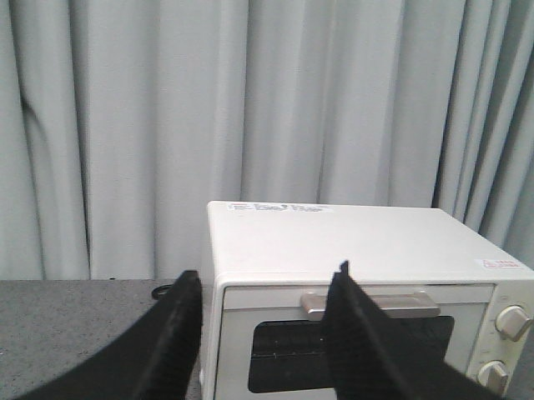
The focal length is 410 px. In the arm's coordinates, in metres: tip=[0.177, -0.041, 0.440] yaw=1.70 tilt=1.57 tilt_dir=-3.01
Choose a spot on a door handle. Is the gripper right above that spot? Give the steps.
Door handle: at (415, 304)
Where the gripper would land: below the image
Gap right in the image: about 0.165 m
Gap up in the image: about 0.230 m
Image right, in the arm's axes = (cos(yaw), sin(yaw)) = (cos(1.70), sin(1.70)) = (-0.129, 0.992)
Image up, in the arm's axes = (-sin(yaw), cos(yaw)) = (-0.992, -0.129)
Move = gap right * image right + gap up * image up = 0.165 * (-0.129, 0.992) + 0.230 * (-0.992, -0.129) = (-0.249, 0.134) m
New position = tip + move = (0.177, -0.041) + (-0.249, 0.134) = (-0.072, 0.093) m
Length of the move = sqrt((-0.249)^2 + 0.134^2) = 0.283 m
Lined up (within 0.02 m)? 0.283 >= 0.02, so no
